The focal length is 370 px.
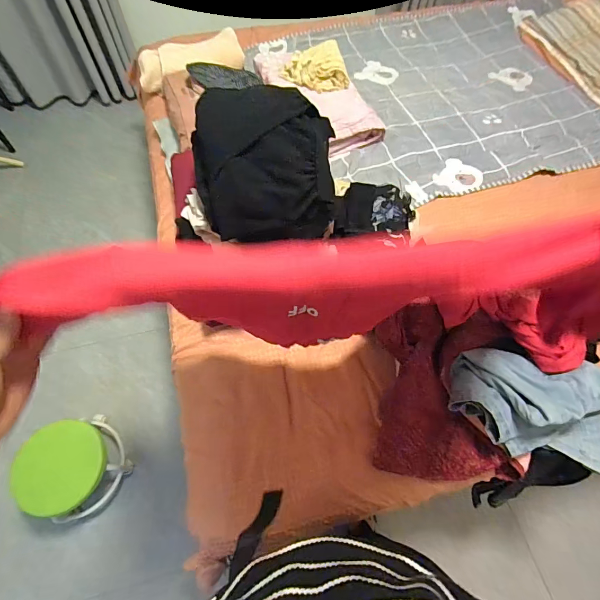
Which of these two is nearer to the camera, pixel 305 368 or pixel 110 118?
pixel 305 368

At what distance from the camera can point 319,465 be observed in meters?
0.76

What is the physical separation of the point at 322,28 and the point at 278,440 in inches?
65.70

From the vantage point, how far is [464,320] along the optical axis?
2.753 feet

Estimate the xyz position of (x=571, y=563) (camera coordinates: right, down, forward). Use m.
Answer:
(0.857, 0.832, 1.162)

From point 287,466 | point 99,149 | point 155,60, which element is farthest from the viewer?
point 99,149

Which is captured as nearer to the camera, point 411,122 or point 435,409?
point 435,409

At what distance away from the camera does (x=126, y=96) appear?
6.800 feet

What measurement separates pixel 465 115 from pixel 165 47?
1.13m

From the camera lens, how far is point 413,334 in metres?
0.83

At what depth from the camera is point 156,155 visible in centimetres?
119.8

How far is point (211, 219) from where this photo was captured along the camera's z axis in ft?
2.46

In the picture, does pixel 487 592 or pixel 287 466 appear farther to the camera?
pixel 487 592

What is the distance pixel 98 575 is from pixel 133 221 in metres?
1.42

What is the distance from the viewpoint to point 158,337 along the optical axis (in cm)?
139.6

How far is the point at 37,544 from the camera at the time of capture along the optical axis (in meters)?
1.27

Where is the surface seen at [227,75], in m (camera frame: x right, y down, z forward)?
(-0.222, -0.682, 1.116)

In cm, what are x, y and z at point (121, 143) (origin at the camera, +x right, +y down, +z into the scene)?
(-95.7, -84.1, 197.2)

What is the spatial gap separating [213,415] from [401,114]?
3.939 ft

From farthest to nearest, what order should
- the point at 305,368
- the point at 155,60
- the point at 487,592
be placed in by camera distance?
1. the point at 155,60
2. the point at 487,592
3. the point at 305,368

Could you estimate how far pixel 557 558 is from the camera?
45.92 inches

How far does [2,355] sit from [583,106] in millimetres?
2014

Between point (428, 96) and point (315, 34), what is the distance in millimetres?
552
